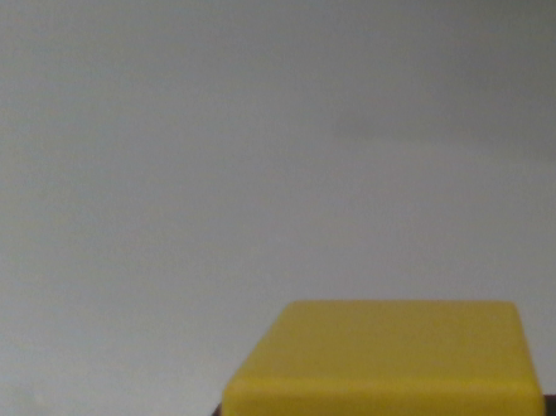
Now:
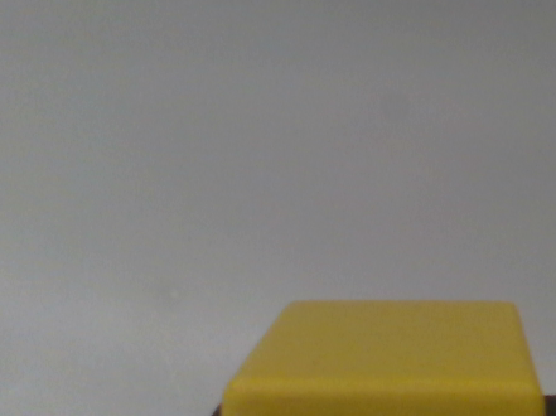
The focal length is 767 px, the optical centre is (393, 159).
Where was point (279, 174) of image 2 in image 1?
[180, 220]
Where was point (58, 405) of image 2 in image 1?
out of view
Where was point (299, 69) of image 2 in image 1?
[208, 66]
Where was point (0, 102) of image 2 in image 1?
out of view
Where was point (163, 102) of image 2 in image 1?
[11, 114]
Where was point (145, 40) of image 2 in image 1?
out of view
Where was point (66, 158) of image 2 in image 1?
out of view
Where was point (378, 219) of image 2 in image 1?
[326, 289]
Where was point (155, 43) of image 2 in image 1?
[0, 27]
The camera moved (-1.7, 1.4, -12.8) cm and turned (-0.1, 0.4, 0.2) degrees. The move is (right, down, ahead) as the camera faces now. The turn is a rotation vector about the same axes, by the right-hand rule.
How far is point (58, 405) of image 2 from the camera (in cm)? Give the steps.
Same point in image 1: out of view, so can't triangulate
Depth ≈ 42.6 cm
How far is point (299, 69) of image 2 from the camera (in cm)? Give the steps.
Same point in image 1: (208, 66)
Lens distortion: small
Without the rotation = (208, 66) rotated by (0.1, -0.4, -0.2) degrees = (202, 65)
Shift in x = 202 - 299 = -97 px
Pixels from centre = 202 - 393 = -191 px
Depth = (focal length × move right - pixels from centre × move ahead) / shift = (767 × (-1.7) - (-191) × (-12.8)) / (-97) = (-1303.9 - 2444.8) / (-97) = -3748.7 / (-97) = 38.6 cm
